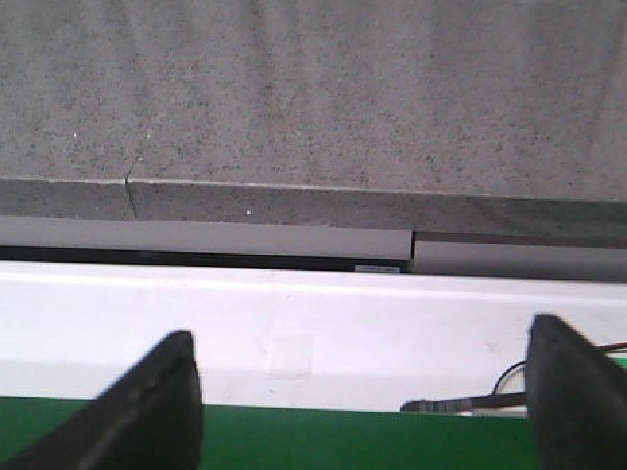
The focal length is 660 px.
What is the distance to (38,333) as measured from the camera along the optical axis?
0.54 meters

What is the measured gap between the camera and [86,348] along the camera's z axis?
524 millimetres

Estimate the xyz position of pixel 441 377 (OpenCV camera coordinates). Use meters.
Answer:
(0.093, 0.103, 0.485)

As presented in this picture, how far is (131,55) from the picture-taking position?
2.166 feet

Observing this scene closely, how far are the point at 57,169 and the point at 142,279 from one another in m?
0.11

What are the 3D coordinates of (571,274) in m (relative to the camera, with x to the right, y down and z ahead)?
(0.217, 0.033, 0.553)

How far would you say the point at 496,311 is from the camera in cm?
52.9

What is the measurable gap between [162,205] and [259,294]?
0.11 meters

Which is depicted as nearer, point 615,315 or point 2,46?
point 615,315

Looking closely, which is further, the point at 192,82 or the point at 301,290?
the point at 192,82

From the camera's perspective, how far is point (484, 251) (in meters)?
0.55

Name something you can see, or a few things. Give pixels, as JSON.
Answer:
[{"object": "black cable", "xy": [468, 400]}]

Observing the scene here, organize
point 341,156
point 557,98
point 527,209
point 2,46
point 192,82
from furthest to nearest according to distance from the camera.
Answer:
point 2,46 → point 192,82 → point 557,98 → point 341,156 → point 527,209

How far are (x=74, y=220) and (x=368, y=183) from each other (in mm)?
251

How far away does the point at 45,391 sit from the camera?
497 millimetres

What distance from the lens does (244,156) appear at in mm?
533

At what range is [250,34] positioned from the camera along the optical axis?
2.254 ft

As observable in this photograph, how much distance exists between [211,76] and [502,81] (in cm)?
27.4
